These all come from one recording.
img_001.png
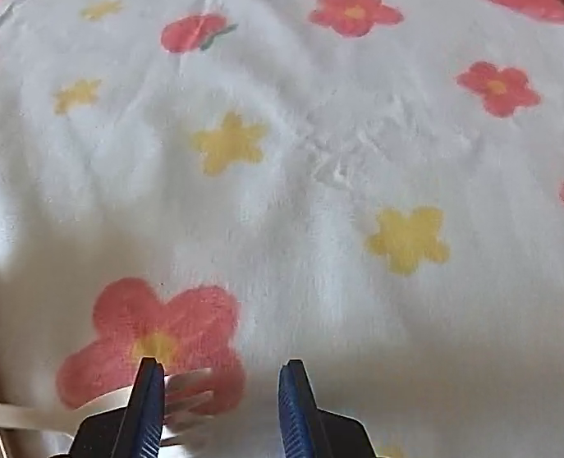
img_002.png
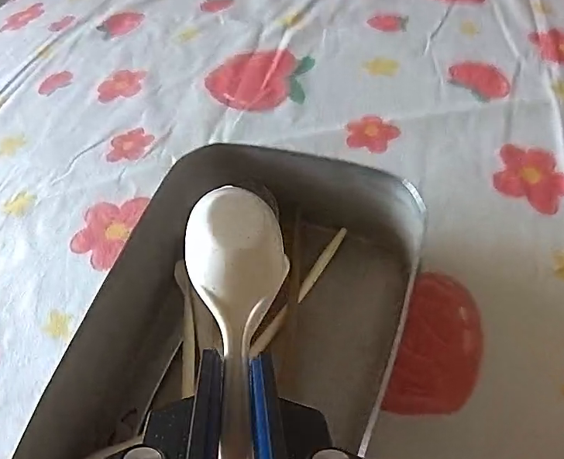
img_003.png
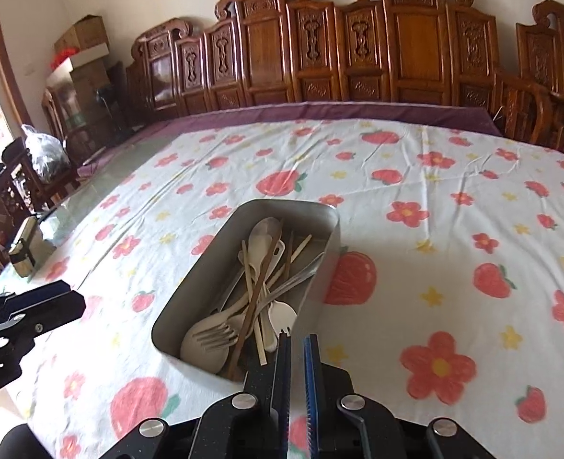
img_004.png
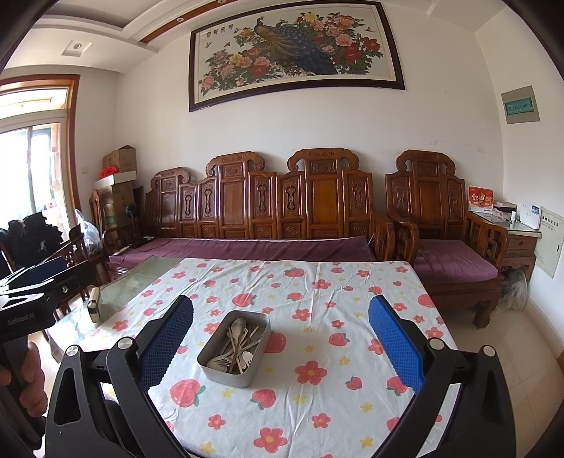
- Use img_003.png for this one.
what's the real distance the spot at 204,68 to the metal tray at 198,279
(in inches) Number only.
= 59.5
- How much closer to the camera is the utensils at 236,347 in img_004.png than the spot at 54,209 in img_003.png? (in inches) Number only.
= 10.4
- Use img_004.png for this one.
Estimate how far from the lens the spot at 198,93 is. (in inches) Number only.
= 59.4
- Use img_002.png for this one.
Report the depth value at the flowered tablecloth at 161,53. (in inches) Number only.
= 15.3
